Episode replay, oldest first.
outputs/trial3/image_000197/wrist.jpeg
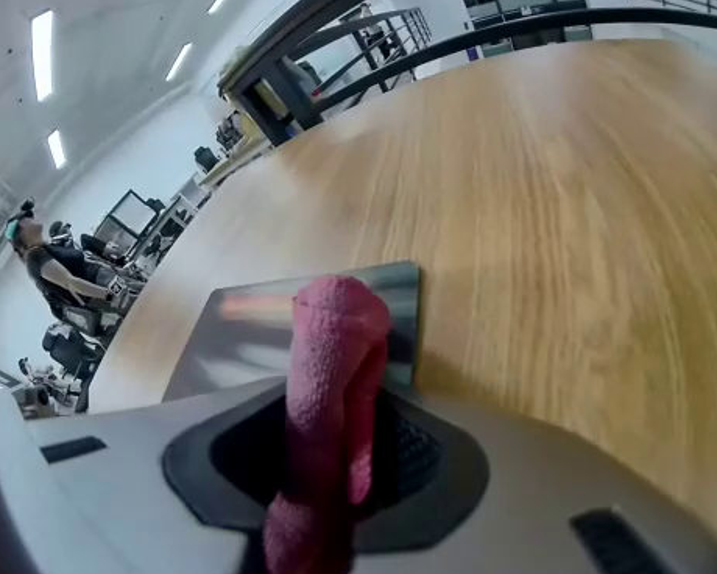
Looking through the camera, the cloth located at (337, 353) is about 3.2 inches away.
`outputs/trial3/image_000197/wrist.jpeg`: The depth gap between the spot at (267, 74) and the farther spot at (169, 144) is 114.9 inches.
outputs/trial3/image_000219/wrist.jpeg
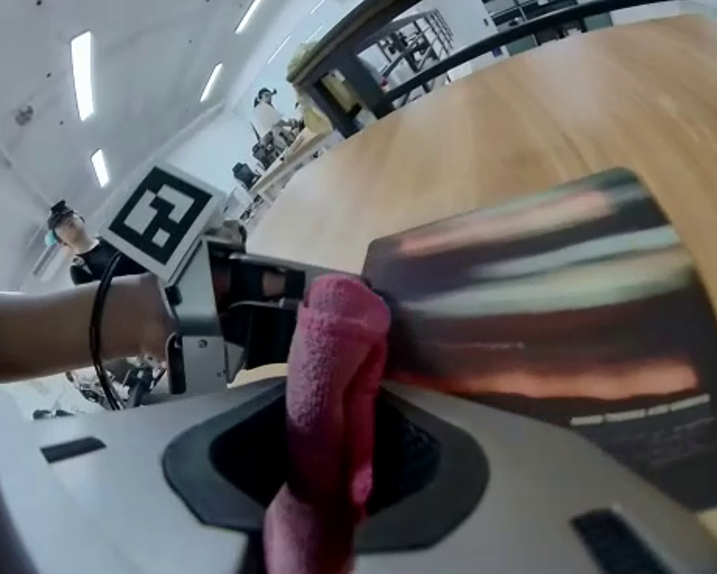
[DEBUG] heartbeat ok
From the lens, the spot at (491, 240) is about 6.3 inches away.
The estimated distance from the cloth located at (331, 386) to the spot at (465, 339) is 3.7 inches.
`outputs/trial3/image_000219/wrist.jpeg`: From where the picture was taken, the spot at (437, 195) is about 8.9 inches away.
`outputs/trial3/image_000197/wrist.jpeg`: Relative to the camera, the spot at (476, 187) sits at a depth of 5.8 inches.
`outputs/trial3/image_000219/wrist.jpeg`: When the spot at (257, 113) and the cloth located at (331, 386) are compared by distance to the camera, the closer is the cloth located at (331, 386).
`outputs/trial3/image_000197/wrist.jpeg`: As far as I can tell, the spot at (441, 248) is 5.4 inches from the camera.
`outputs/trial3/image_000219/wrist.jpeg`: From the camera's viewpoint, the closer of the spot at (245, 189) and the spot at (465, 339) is the spot at (465, 339).
